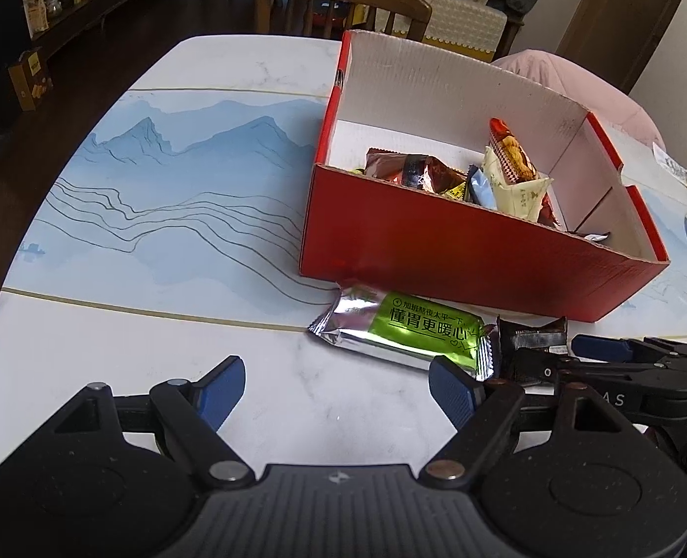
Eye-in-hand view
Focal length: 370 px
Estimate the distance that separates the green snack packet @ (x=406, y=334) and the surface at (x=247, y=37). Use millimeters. Approximately 506 mm.
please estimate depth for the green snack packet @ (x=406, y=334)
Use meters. The depth is 0.235 m.
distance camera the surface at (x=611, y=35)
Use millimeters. The depth is 1456 mm.
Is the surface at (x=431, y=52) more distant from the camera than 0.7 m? no
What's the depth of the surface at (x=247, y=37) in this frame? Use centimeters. Estimated at 46.8 cm.
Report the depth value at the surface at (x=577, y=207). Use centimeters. Roughly 33.5 cm from the viewpoint.
